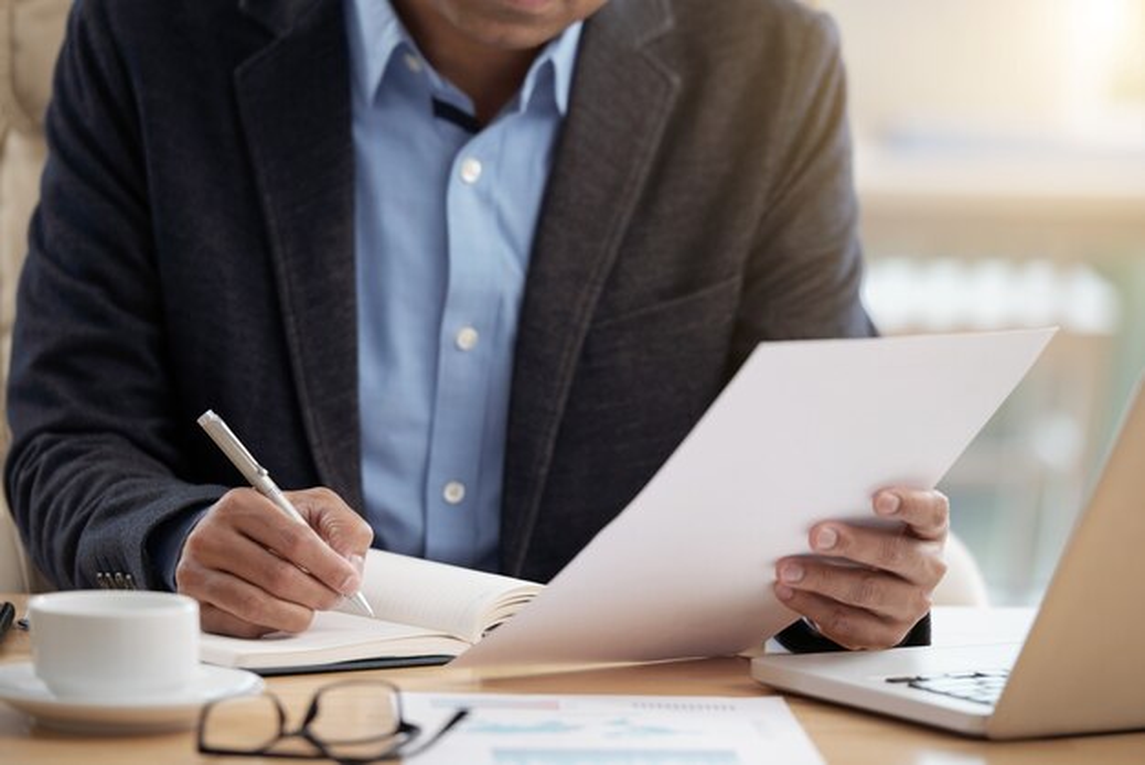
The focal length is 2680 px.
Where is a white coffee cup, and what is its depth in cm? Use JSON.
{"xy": [114, 643], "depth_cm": 124.7}
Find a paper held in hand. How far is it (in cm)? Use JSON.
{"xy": [761, 495], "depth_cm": 136.9}
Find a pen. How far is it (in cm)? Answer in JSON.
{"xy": [260, 480], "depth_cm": 149.1}
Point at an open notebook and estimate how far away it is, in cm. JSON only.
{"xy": [397, 630], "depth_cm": 147.7}
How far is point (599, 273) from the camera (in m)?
1.91
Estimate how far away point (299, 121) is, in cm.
190.1
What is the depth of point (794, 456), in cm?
135.1
